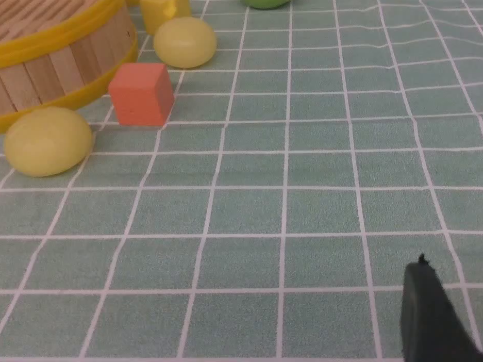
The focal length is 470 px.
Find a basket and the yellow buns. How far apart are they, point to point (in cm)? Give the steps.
Basket: pixel (26, 57), depth ≈ 34.6 cm
Yellow buns: pixel (48, 141), depth ≈ 31.6 cm
Gap in the image plane ≈ 7.2 cm
Depth gap = 34.6 − 31.6 = 3.0 cm
Straight-line distance = √(gap in the image plane² + depth gap²) = √(7.2² + 3.0²) = 7.8 cm
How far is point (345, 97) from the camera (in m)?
0.372
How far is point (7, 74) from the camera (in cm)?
34.6
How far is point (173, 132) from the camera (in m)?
0.365
